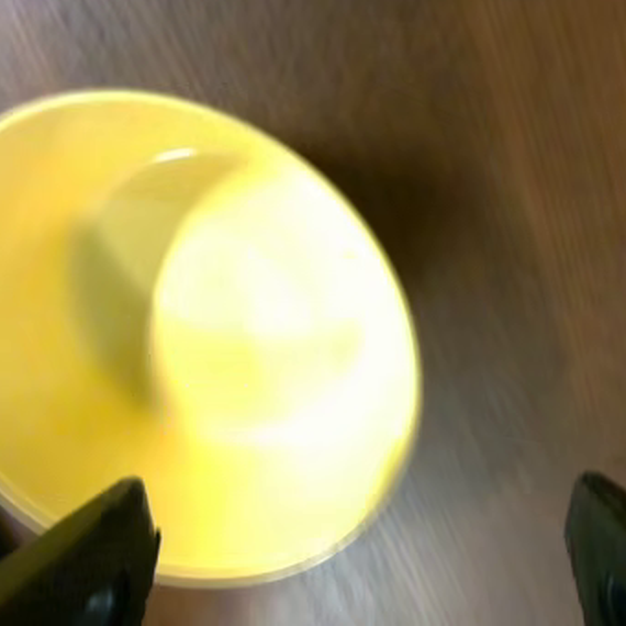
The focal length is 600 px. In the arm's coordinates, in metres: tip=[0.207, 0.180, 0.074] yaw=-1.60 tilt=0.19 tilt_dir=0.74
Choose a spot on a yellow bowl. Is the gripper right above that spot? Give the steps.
Yellow bowl: pixel (155, 320)
Going straight down, the gripper lands at: (401, 326)
Offset right in the picture ≈ -0.077 m
Offset up in the picture ≈ -0.004 m
Picture right, in the arm's axes = (cos(yaw), sin(yaw)) = (cos(-1.60), sin(-1.60)) = (-0.029, -1.000)
Picture up, in the arm's axes = (-sin(yaw), cos(yaw)) = (1.000, -0.029)
Move = offset right · picture right + offset up · picture up = -0.077 · (-0.029, -1.000) + (-0.004) · (1.000, -0.029) = (-0.002, 0.077) m
Target = tip + move = (0.207, 0.180) + (-0.002, 0.077) = (0.205, 0.257) m
Length of the move = √((-0.002)² + 0.077²) = 0.077 m
Lined up (within 0.02 m)? 0.077 ≥ 0.02, so no
